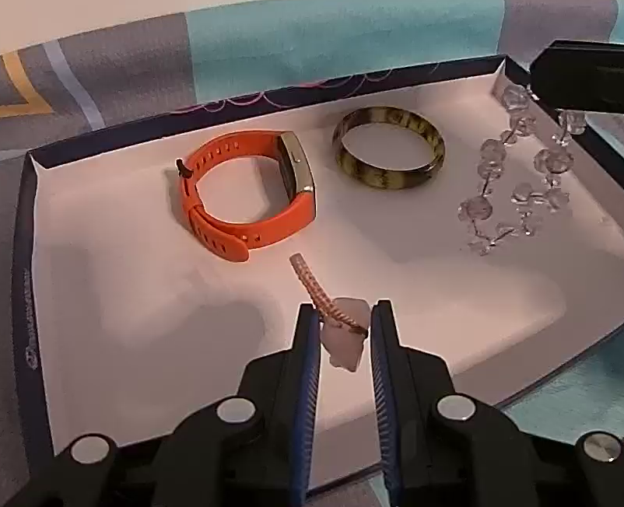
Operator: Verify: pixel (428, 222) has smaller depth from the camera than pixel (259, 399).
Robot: no
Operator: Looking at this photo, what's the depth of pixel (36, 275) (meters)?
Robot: Estimated at 0.181 meters.
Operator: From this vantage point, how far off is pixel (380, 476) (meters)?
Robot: That's 0.154 meters.
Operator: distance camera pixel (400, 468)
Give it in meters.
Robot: That's 0.074 meters.
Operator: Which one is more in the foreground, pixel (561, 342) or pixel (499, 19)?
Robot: Pixel (561, 342), I think.
